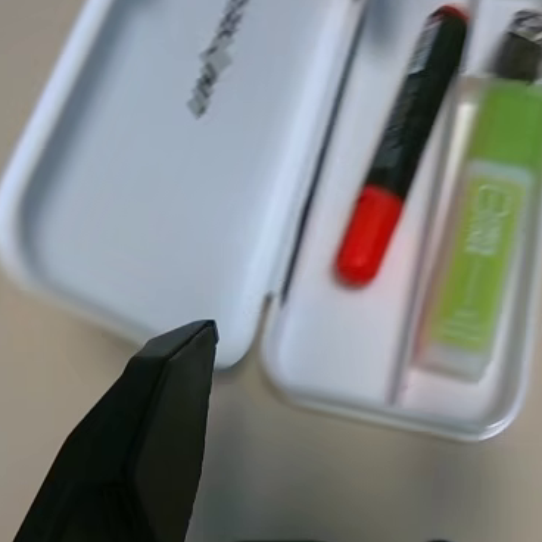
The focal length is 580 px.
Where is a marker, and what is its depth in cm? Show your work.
Pixel: (433, 64)
Endpoints: (382, 138), (420, 153)
Size in the image = sqrt((420 - 382)^2 + (153 - 138)^2) = 41 px
Physical size ≈ 1.5 cm
Distance = focal length * physical size / size in the image = 580 * 1.5 / 41 = 21.2 cm
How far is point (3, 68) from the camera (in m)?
0.251
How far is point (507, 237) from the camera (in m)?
0.193
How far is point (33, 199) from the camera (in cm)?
12.8
